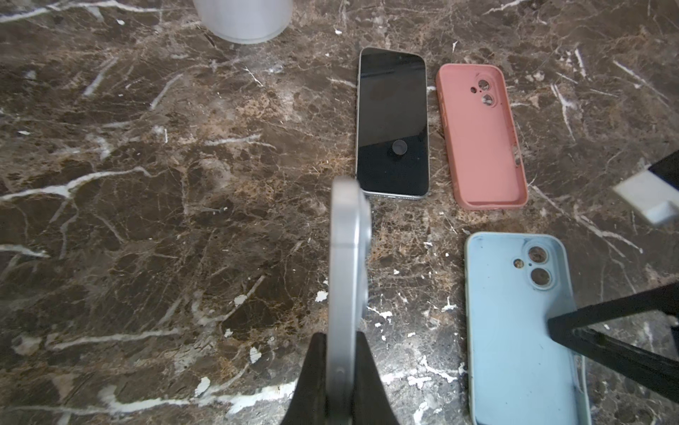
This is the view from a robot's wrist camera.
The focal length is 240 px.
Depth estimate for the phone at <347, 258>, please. 61 millimetres
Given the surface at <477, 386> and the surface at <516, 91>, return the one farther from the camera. The surface at <516, 91>
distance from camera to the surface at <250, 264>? 192 millimetres
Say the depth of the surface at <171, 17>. 231 millimetres
